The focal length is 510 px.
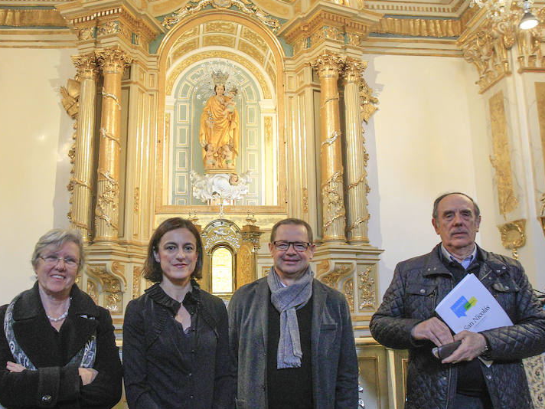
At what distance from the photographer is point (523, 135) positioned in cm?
502

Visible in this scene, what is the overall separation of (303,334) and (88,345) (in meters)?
0.86

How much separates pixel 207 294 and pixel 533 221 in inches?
152

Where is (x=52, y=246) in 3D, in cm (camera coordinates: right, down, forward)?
(-87, 17, 196)

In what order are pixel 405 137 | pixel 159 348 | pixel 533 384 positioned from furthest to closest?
pixel 405 137 > pixel 533 384 > pixel 159 348

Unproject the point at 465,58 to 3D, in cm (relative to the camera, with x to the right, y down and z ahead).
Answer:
(224, -170, 604)

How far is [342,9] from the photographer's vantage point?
5430 millimetres

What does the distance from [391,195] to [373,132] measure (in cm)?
75

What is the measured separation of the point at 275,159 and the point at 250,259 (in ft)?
4.24

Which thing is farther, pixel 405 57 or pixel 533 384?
pixel 405 57

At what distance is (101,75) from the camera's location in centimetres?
527

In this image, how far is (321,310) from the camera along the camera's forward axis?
6.92 ft

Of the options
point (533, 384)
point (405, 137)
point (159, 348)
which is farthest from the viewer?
point (405, 137)

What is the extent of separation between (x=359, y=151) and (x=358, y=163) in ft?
0.45

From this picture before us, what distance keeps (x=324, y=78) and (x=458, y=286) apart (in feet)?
12.6

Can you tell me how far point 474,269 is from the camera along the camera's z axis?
2210mm

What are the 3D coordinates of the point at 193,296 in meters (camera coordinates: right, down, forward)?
(-0.32, 0.37, 2.03)

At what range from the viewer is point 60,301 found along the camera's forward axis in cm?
199

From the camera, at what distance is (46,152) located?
17.5 feet

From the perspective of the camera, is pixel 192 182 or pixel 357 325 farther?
pixel 192 182

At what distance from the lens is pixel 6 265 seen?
16.6 ft

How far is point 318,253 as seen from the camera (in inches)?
203
